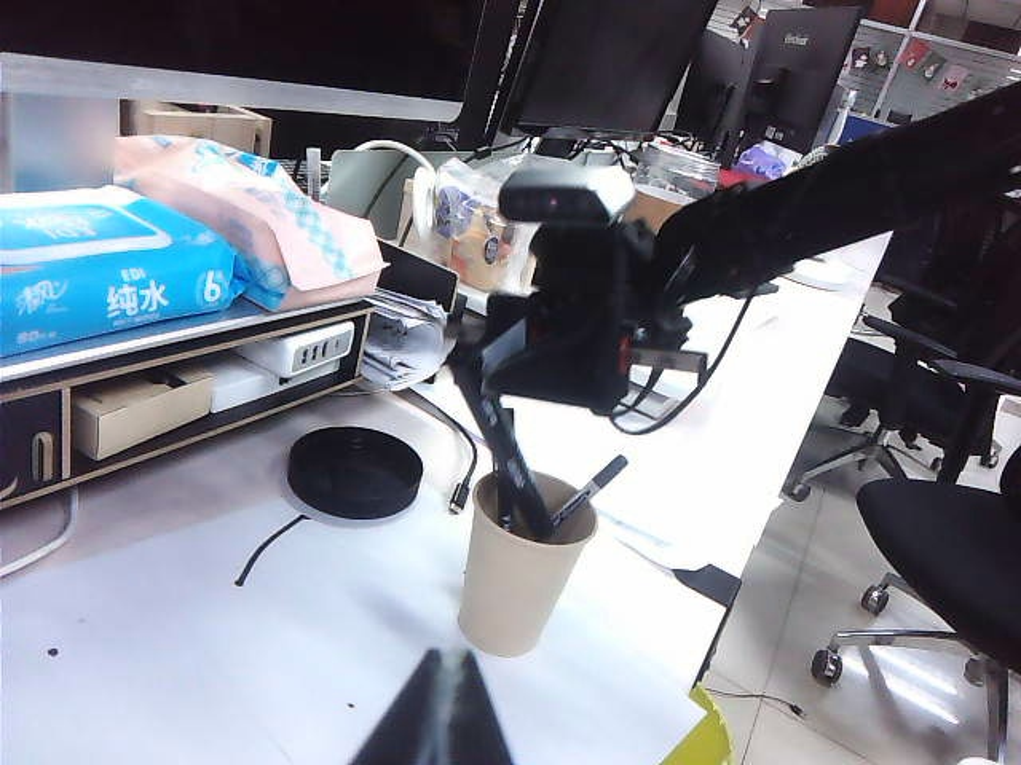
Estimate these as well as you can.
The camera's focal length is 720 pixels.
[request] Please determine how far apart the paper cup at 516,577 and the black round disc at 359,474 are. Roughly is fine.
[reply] approximately 8 inches
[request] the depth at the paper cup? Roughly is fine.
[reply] approximately 16 inches
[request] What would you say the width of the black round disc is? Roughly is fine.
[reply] approximately 4 inches
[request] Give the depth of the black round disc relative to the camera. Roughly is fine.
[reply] approximately 22 inches
